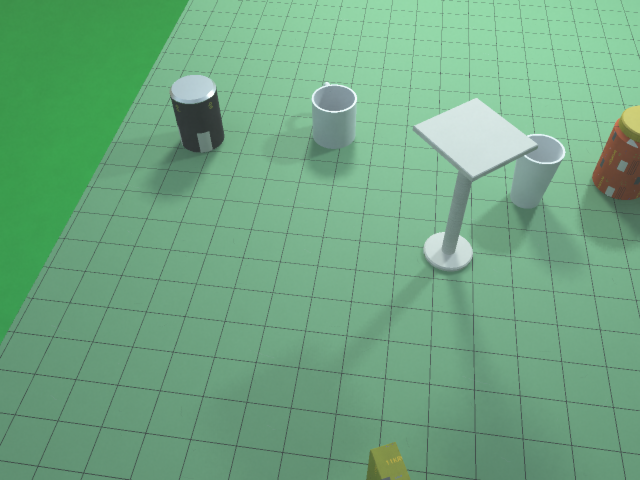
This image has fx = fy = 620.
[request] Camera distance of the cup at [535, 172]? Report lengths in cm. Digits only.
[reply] 88.5
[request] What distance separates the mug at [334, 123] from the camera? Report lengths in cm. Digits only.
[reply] 100.5
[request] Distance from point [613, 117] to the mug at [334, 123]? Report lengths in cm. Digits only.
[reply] 50.3
